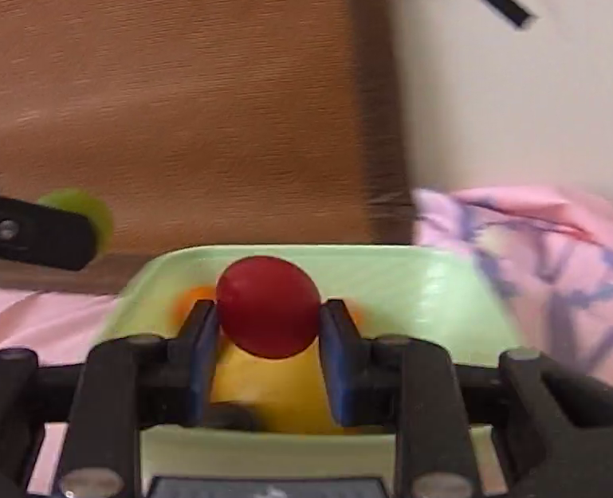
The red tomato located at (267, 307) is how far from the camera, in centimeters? 14.6 centimeters
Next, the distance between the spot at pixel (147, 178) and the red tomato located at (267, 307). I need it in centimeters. 34.1 centimeters
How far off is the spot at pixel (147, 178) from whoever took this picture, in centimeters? 45.9 centimeters
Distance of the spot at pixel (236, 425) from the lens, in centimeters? 19.3 centimeters
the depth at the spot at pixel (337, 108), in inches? 17.0 inches
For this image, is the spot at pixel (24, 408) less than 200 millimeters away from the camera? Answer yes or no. yes
